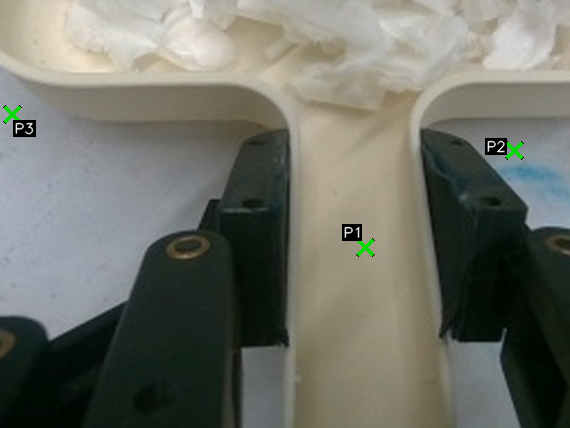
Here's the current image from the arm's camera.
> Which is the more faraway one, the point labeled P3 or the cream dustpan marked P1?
the point labeled P3
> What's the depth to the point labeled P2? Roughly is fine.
approximately 5 inches
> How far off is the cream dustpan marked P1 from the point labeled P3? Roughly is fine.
approximately 4 inches
